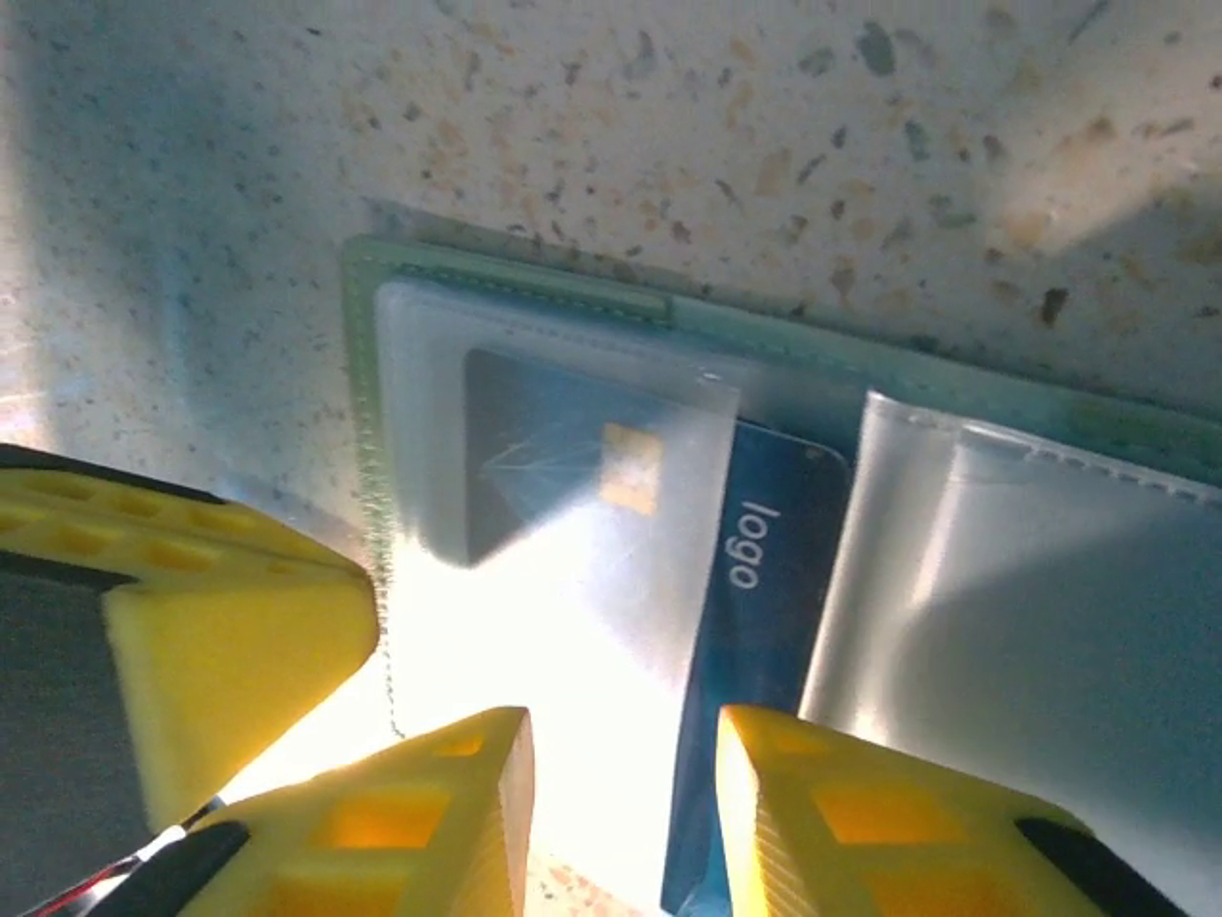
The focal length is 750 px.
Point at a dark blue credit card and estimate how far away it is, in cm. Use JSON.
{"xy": [787, 486], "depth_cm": 8.3}
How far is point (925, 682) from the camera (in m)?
0.08
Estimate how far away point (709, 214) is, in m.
0.09
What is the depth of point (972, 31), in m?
0.07
